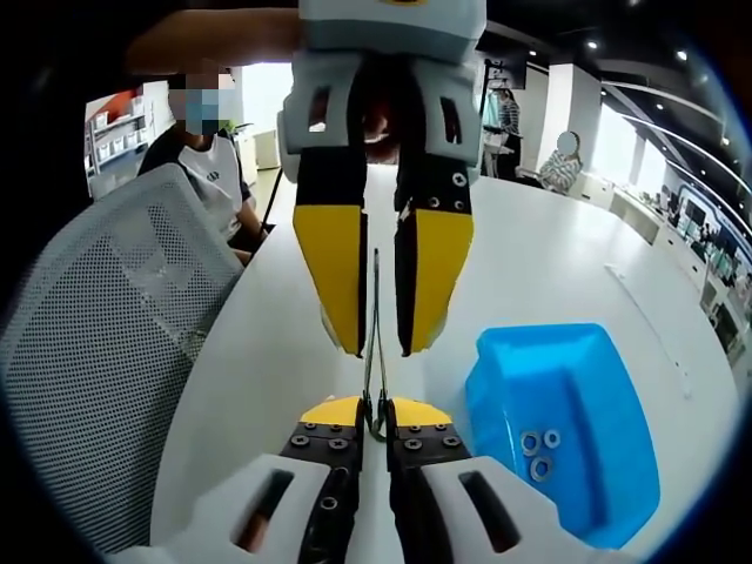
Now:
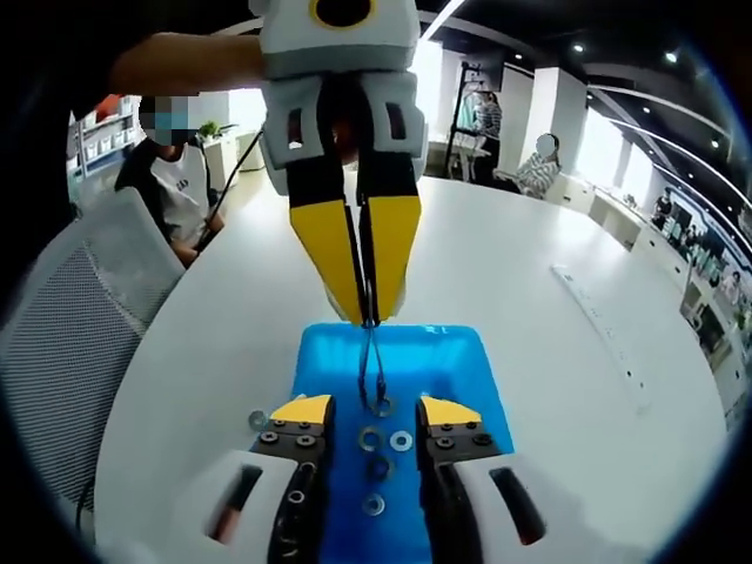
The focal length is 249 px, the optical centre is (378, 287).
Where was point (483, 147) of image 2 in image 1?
[506, 144]
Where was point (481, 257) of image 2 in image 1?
[553, 256]
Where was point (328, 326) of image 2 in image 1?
[498, 327]
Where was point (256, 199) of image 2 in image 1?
hidden
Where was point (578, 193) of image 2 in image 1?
[597, 190]
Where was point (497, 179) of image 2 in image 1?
[521, 177]
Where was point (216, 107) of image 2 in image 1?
[231, 106]
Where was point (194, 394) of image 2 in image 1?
hidden
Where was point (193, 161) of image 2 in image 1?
[224, 153]
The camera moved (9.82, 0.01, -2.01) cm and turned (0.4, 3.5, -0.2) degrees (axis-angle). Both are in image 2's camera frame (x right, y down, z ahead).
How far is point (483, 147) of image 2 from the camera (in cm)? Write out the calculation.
Same point in image 1: (506, 144)
Lens distortion: too large to triangulate
Estimated depth: about 191.5 cm
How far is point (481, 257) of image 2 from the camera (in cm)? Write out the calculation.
Same point in image 1: (553, 256)
Lens distortion: too large to triangulate
Estimated depth: about 35.2 cm
